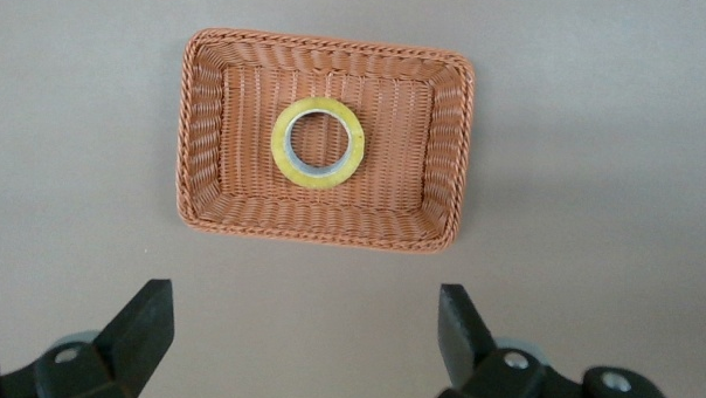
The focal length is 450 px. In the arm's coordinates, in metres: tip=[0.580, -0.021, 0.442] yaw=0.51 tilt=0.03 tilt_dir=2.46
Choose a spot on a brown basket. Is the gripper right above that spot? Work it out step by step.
Brown basket: pixel (196, 132)
Going straight down, the gripper lands at: (331, 165)
Error right in the image ≈ -0.164 m
Error up in the image ≈ 0.045 m
Image right, in the arm's axes = (cos(yaw), sin(yaw)) = (cos(0.51), sin(0.51)) = (0.873, 0.488)
Image up, in the arm's axes = (-sin(yaw), cos(yaw)) = (-0.488, 0.873)
Move = error right × image right + error up × image up = -0.164 × (0.873, 0.488) + 0.045 × (-0.488, 0.873) = (-0.165, -0.041) m
Target = tip + move = (0.580, -0.021) + (-0.165, -0.041) = (0.415, -0.062) m
Distance to move = √((-0.165)² + (-0.041)²) = 0.170 m
Lined up (within 0.02 m)? 0.170 ≥ 0.02, so no
